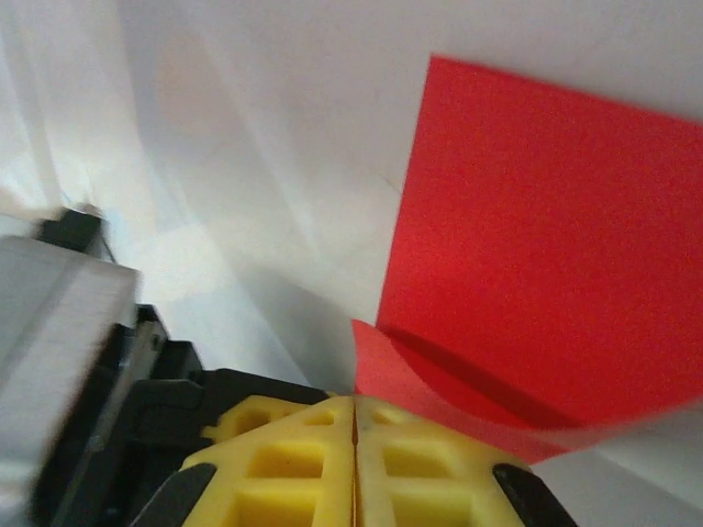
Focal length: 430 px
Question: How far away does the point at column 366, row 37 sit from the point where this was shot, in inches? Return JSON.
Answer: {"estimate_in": 4.2}

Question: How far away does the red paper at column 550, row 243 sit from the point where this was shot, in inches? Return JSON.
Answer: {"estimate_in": 3.3}

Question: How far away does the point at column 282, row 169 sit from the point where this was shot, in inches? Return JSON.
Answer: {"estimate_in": 5.9}

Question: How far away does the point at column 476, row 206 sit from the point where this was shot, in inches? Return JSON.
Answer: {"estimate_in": 3.7}

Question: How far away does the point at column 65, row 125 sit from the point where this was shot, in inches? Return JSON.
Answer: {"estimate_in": 16.6}

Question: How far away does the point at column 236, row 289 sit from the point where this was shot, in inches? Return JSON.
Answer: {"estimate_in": 8.0}

